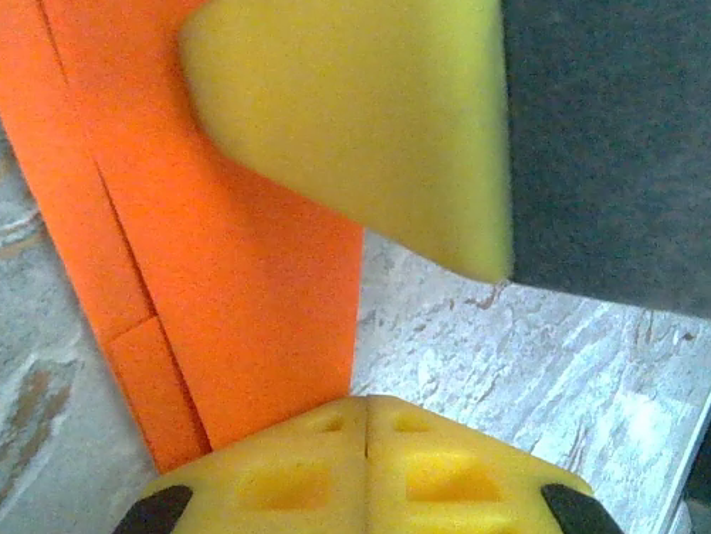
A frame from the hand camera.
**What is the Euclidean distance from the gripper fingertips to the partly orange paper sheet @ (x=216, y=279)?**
4 cm

